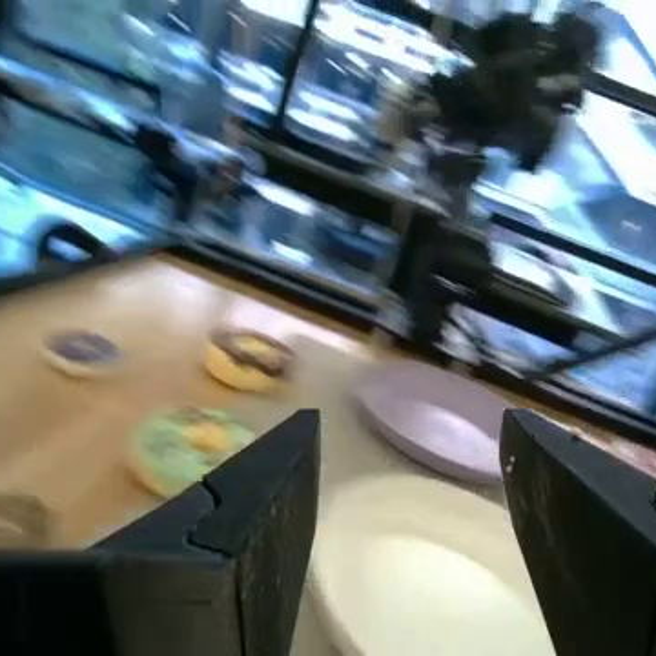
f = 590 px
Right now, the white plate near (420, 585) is 29.0 centimeters from the gripper tips.
